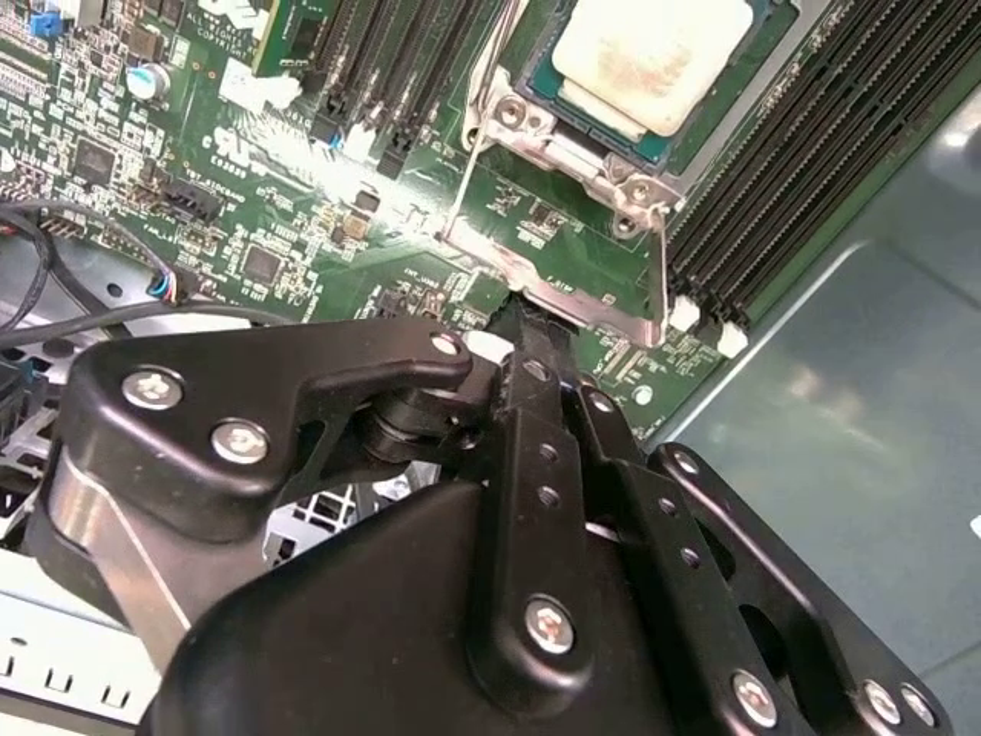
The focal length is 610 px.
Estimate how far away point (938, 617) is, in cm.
12.4
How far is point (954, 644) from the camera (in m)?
0.12
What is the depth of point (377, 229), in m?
0.20
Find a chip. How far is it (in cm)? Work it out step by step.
Location: (94, 161)
Edge pixels: (89, 183), (98, 145)
Apparent size = sqrt((98 - 89)^2 + (183 - 145)^2) = 39 px
Real size: about 1.3 cm
Depth = focal length * real size / apparent size = 610 * 1.3 / 39 = 20.3 cm
